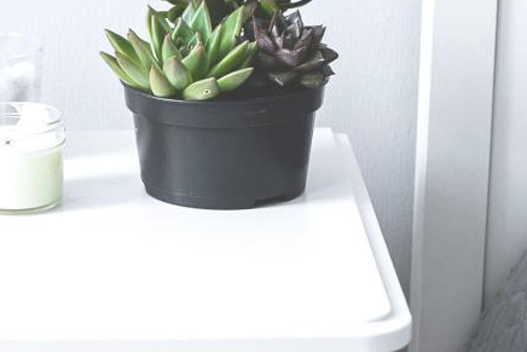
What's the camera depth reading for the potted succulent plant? 1.32 meters
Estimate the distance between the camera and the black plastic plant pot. 1.33 meters
